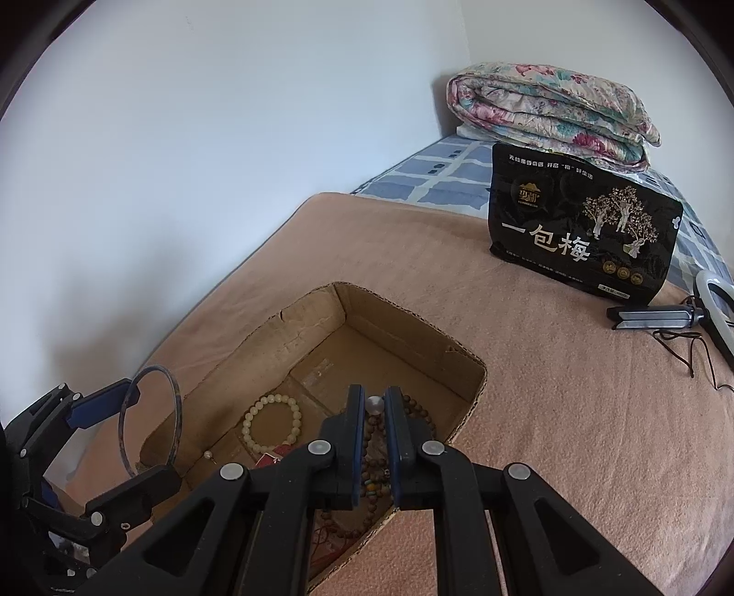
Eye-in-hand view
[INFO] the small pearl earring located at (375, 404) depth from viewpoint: 12.6cm
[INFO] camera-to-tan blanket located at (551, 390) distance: 21.1cm
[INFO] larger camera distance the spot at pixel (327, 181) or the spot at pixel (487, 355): The spot at pixel (327, 181)
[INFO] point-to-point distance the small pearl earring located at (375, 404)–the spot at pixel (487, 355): 16.5cm
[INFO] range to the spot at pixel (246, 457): 21.4cm
